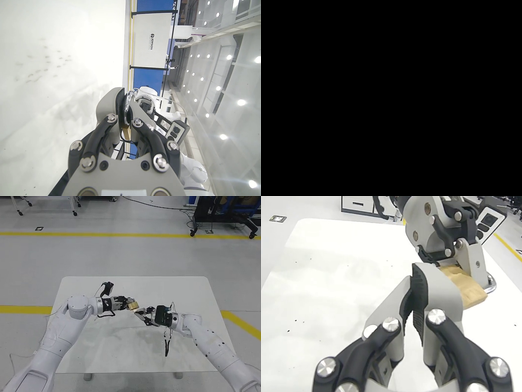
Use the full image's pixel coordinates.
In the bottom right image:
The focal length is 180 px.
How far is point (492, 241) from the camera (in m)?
2.495
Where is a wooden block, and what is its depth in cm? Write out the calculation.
Location: (467, 292)
Endpoints: (453, 265), (477, 304)
Apparent size = √((477 − 453)² + (304 − 265)²) = 46 px
Physical size ≈ 4.0 cm
Depth = focal length × physical size ÷ apparent size = 180 × 4.0 ÷ 46 = 15.7 cm
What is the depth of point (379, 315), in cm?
9.3
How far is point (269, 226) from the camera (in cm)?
164.8
